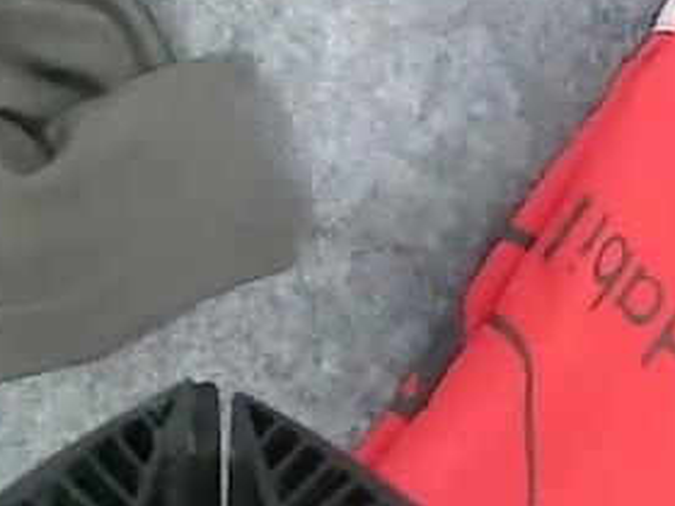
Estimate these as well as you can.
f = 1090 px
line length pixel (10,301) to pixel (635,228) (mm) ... 142
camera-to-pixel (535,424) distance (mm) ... 253
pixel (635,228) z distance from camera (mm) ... 258
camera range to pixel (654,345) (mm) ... 267
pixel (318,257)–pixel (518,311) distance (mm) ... 47
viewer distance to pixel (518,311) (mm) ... 249
